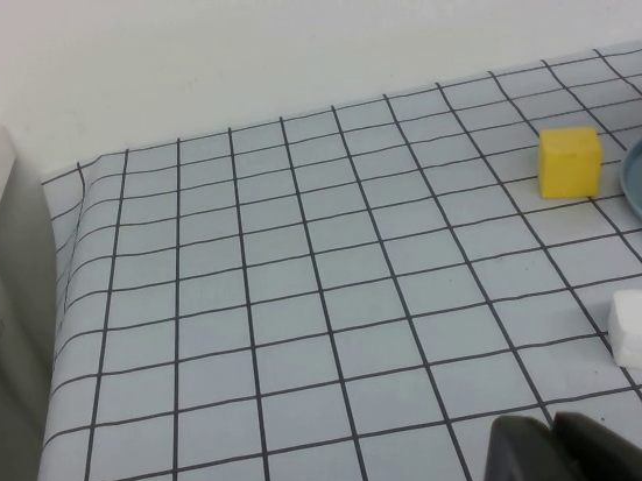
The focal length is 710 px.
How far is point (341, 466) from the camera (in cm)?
38.4
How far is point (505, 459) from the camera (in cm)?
10.0
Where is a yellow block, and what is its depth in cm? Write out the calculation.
Position in the image: (570, 154)
Edge pixels: (570, 128), (570, 196)
Size in the image = 196 - 128 = 68 px
Actual size: about 5.1 cm
Distance = focal length * actual size / size in the image = 710 * 5.1 / 68 = 53.2 cm
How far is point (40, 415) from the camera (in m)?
0.884
